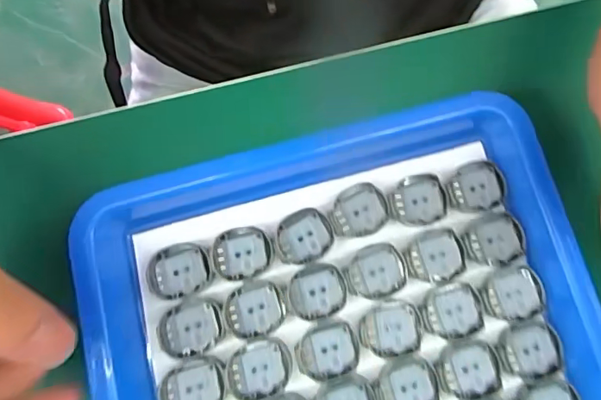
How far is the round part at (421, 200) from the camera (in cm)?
23.6
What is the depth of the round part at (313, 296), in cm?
22.5
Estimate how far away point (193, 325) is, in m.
0.217
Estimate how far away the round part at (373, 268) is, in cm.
22.7
